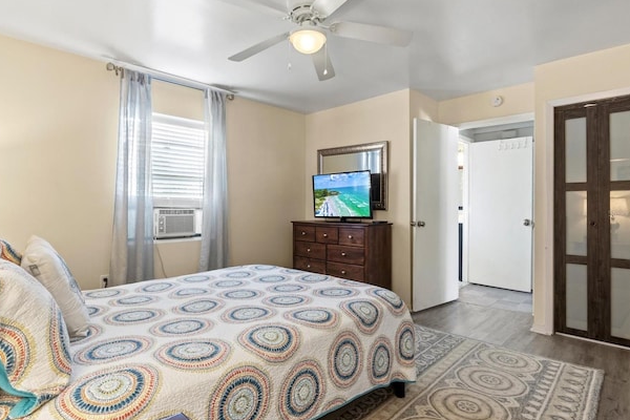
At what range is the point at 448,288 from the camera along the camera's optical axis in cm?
431

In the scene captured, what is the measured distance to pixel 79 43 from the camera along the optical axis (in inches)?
109

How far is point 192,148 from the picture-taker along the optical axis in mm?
3794

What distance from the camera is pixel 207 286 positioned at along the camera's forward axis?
92.0 inches

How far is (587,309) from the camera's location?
10.1ft

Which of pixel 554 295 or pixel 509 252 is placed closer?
pixel 554 295

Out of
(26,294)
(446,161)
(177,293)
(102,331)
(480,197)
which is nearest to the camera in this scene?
(26,294)

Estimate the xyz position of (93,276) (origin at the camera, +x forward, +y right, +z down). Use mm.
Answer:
(3069, -1975, 596)

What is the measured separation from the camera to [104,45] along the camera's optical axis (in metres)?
2.80

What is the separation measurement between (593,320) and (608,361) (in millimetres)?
503

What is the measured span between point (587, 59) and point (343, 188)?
8.18 feet

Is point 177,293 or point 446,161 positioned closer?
point 177,293

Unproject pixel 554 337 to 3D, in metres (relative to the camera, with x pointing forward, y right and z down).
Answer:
(3.13, 2.14, 1.14)

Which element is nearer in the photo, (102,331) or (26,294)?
(26,294)

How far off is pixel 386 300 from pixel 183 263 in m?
2.42

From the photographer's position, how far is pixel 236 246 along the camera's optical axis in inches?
162

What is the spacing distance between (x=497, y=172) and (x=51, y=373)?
5481mm

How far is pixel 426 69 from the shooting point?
3352 mm

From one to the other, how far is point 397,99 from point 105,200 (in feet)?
10.5

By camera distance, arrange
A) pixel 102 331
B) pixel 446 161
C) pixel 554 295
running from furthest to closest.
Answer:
pixel 446 161 → pixel 554 295 → pixel 102 331

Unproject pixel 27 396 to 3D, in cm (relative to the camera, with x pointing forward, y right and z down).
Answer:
(98, -82, 53)

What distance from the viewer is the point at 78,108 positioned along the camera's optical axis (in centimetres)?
298

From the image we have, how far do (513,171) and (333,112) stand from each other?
8.91 feet
